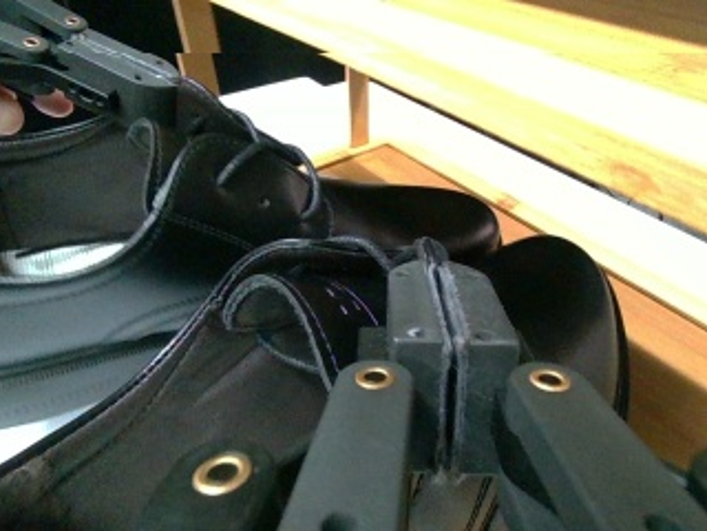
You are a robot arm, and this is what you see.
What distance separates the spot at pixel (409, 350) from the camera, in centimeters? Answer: That's 7.5 centimeters.
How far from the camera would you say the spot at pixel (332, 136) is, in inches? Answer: It's 19.0 inches away.
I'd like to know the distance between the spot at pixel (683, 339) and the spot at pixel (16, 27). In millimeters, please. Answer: Around 366 millimeters.
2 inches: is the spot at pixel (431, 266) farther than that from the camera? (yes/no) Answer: Yes
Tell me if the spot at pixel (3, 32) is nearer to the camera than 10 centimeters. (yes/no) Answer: No
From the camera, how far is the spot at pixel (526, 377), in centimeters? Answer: Roughly 6.8 centimeters.
